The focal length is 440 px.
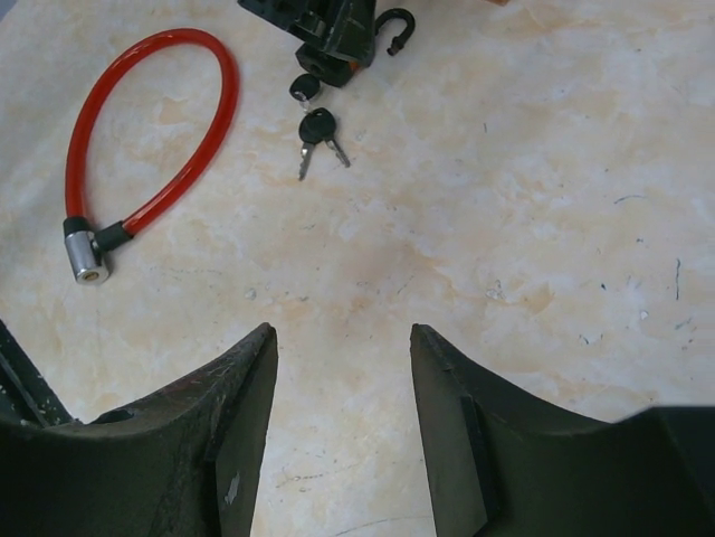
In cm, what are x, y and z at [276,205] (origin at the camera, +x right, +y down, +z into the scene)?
(-6.3, -5.2, 33.9)

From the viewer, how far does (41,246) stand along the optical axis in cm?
40.1

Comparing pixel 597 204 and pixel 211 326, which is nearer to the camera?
pixel 597 204

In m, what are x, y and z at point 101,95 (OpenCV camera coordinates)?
(-0.252, -0.173, 0.426)

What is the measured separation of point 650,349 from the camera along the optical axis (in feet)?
0.798

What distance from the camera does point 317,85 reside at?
0.342 meters

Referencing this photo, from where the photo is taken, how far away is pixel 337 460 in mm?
275

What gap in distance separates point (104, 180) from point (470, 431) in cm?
42.5

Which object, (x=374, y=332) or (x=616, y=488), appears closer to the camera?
(x=616, y=488)

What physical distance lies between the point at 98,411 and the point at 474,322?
0.951 feet

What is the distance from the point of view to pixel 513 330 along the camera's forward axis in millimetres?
266

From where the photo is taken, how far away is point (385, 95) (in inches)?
13.31

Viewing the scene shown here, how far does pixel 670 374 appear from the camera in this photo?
23.7 centimetres

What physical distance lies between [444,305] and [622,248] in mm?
112

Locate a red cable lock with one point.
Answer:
(145, 123)

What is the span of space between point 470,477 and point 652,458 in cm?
4.6

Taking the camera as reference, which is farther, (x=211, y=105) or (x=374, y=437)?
(x=211, y=105)

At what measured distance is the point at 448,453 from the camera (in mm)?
95
